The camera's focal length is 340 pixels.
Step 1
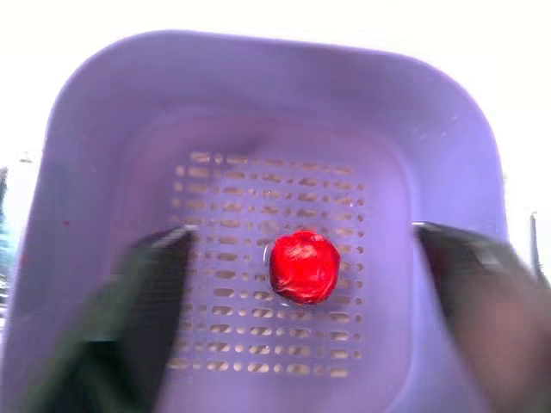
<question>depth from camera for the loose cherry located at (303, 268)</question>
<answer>143 millimeters</answer>
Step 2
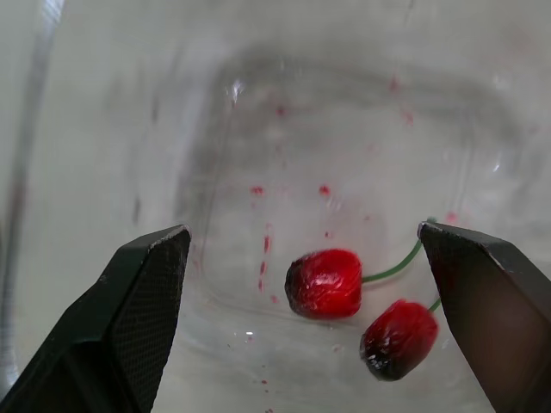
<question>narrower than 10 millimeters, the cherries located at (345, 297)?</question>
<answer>no</answer>
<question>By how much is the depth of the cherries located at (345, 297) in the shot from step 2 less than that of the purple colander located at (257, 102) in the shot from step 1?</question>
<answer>35 millimeters</answer>
